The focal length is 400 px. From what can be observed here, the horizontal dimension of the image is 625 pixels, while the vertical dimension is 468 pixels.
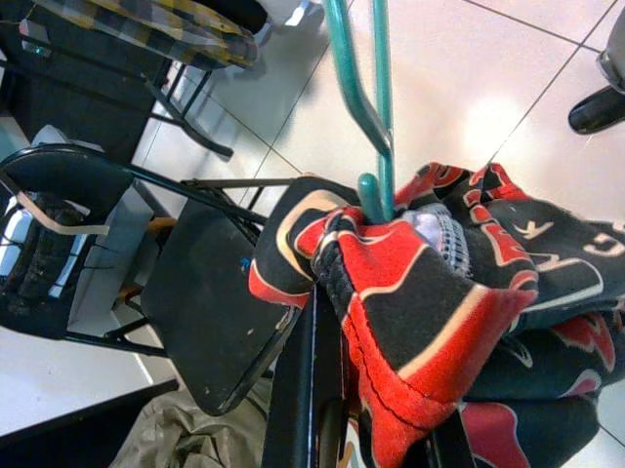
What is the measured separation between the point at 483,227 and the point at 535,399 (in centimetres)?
4.8

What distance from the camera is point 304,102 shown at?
1.11 metres

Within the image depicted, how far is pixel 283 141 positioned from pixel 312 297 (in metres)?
1.12

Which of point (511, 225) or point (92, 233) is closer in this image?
point (511, 225)

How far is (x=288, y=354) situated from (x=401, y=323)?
0.079ft

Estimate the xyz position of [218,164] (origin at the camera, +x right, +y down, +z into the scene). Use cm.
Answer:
(-33.5, -23.5, 136.2)

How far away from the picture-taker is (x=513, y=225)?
0.13 metres

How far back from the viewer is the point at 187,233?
2.964 ft

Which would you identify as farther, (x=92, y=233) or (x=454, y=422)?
(x=92, y=233)

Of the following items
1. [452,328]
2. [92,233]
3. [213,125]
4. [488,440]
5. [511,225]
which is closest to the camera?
[452,328]

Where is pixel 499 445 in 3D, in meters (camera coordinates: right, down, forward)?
(0.046, 0.053, 0.098)

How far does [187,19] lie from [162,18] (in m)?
0.07

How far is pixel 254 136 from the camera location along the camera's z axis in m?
1.24

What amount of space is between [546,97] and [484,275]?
83.4cm

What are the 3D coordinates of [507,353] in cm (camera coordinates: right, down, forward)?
(5.1, 3.2, 10.3)

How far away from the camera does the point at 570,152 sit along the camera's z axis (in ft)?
2.43

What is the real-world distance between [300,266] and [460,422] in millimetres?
55

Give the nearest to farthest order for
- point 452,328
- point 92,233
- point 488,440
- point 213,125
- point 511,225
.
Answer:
point 452,328
point 488,440
point 511,225
point 92,233
point 213,125

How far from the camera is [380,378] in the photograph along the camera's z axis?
0.06 metres

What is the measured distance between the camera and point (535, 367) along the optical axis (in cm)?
10.7

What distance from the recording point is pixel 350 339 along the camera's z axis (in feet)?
0.23

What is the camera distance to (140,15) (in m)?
0.81

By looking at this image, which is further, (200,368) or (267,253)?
(200,368)
